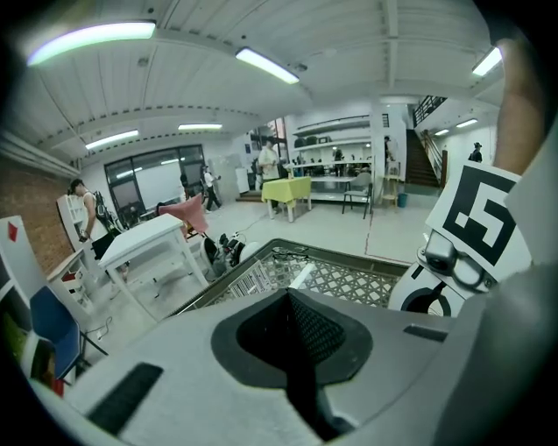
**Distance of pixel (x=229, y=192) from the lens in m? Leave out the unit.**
4.99

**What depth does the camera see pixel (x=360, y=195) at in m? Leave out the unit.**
2.05

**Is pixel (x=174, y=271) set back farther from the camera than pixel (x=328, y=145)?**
No

